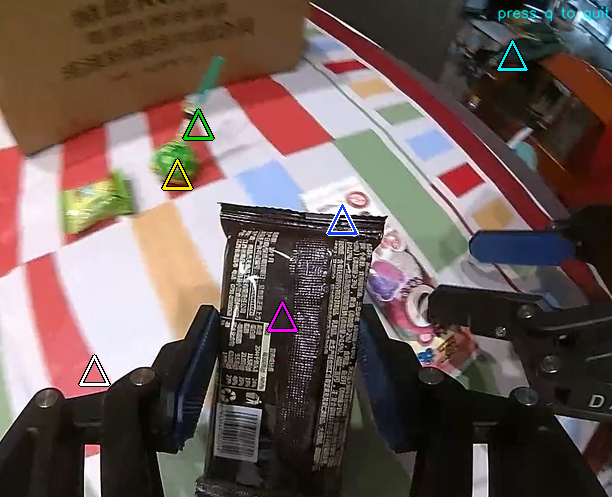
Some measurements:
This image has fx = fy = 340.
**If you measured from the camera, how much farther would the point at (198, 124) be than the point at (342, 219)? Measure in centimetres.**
9.2 cm

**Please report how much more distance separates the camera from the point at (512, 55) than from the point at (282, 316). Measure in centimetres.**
29.3 cm

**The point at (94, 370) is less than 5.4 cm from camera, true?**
nope

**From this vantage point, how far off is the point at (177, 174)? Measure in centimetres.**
17.3 cm

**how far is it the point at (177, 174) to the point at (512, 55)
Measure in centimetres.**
54.7 cm

